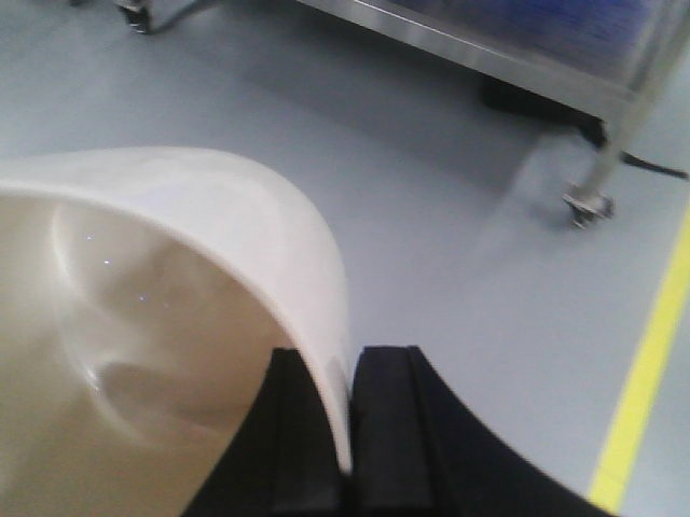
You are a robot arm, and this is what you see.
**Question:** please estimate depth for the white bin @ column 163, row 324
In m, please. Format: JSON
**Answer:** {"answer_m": 0.24}

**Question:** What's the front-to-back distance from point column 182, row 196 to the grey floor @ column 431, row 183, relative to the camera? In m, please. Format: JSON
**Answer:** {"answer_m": 1.27}

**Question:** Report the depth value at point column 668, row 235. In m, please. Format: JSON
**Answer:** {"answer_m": 1.31}

